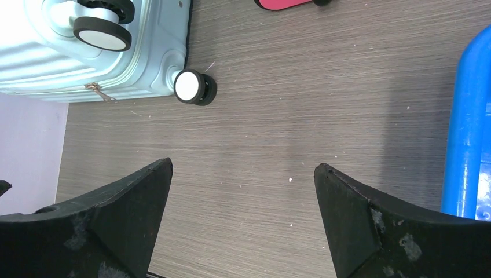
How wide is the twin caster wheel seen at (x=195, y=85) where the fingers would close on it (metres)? I'd say 0.068 metres.
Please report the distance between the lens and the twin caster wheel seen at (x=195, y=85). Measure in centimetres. Close to 39.0 centimetres.
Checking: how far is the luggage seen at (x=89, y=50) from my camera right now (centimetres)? About 30.0 centimetres from the camera.
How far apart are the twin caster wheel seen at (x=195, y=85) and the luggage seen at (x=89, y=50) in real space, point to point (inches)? approx 5.7 inches
